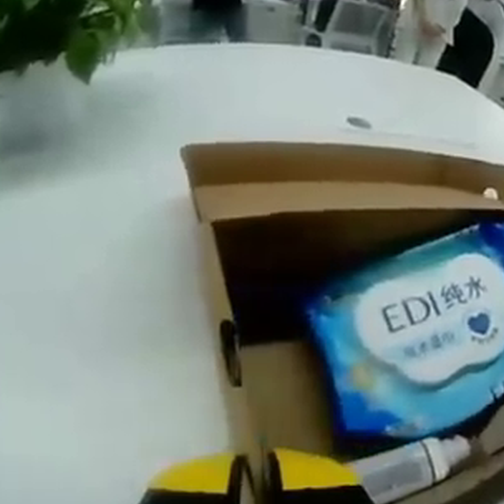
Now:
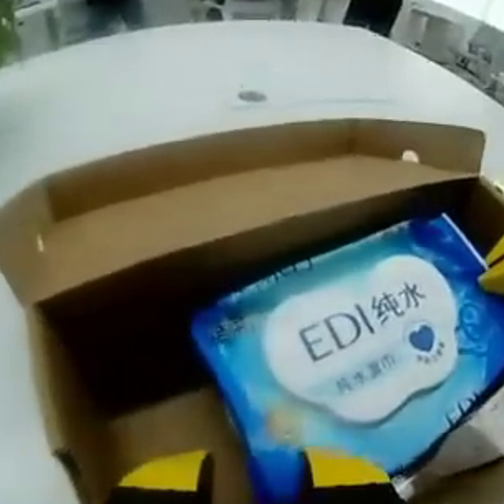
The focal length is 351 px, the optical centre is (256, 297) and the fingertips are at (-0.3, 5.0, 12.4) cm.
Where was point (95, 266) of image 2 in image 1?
[258, 210]
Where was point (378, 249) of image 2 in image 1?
[453, 247]
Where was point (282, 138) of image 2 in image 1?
[387, 158]
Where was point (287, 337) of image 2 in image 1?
[372, 312]
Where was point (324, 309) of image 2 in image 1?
[403, 293]
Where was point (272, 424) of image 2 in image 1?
[353, 374]
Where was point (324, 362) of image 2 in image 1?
[398, 333]
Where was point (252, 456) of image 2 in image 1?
[336, 394]
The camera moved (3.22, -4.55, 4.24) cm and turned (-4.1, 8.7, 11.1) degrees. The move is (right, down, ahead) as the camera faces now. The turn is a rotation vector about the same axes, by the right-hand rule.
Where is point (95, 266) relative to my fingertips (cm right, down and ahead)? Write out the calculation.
Match in image 1: (258, 210)
Lens distortion: too large to triangulate
Estimated depth ≈ 14.1 cm
Right of the camera ≈ -7.0 cm
Down from the camera ≈ -1.4 cm
From the fingertips = (right, down, depth) − fingertips = (-7.0, -1.4, 14.1) − (-0.3, 5.0, 12.4) = (-6.7, -6.4, 1.7) cm
Is that point where the fingertips would close? no
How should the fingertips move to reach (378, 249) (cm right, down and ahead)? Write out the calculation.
Match in image 1: (453, 247)
Lens distortion: too large to triangulate
Estimated depth ≈ 19.0 cm
Right of the camera ≈ 7.0 cm
Down from the camera ≈ -2.8 cm
From the fingertips = (right, down, depth) − fingertips = (7.0, -2.8, 19.0) − (-0.3, 5.0, 12.4) = (7.3, -7.8, 6.6) cm
Is that point where the fingertips would close? no
